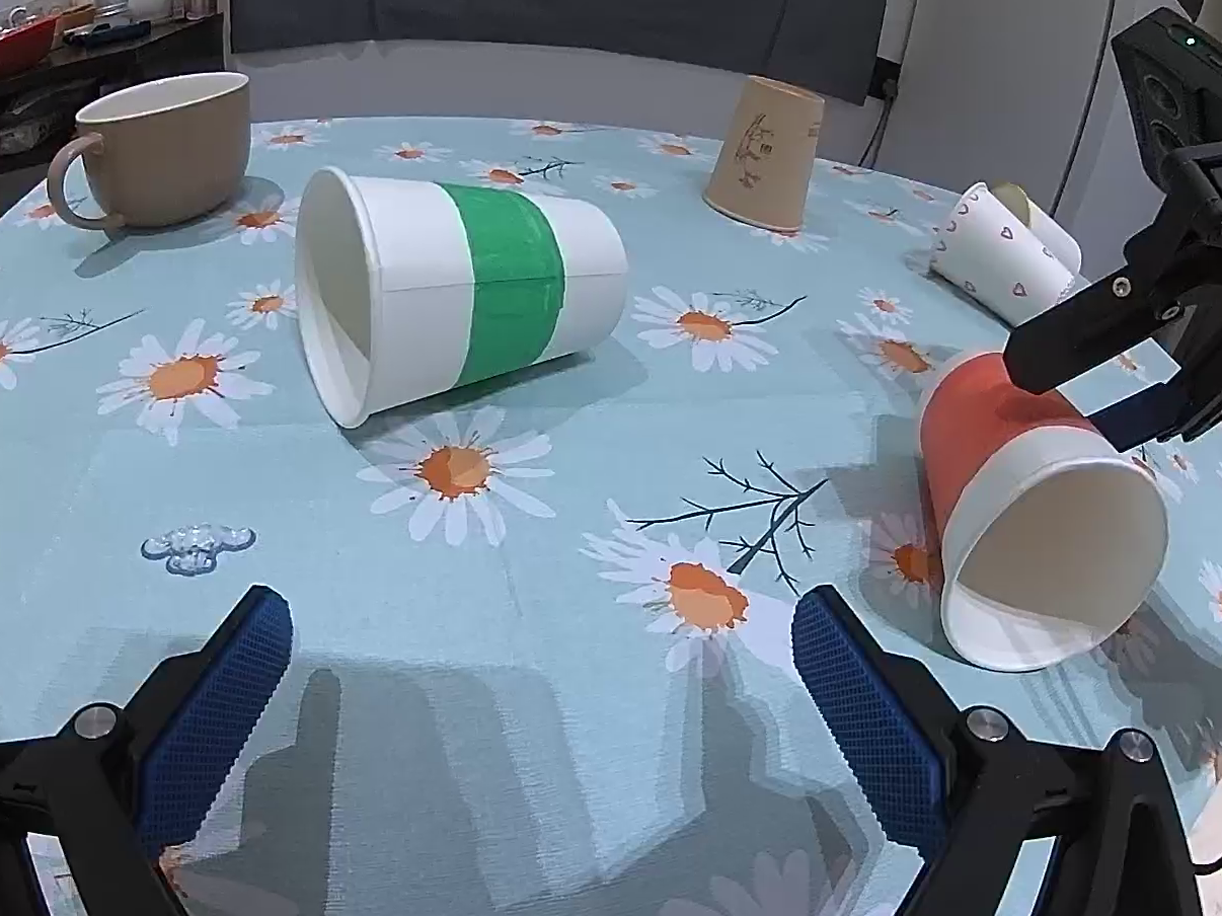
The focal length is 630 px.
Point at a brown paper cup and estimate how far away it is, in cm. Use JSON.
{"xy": [764, 153], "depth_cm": 33.3}
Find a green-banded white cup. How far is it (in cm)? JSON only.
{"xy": [455, 295], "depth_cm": 15.5}
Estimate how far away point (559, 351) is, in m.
0.198
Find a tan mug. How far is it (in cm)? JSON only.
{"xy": [166, 148], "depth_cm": 24.1}
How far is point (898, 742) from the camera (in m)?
0.069
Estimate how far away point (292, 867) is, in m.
0.089
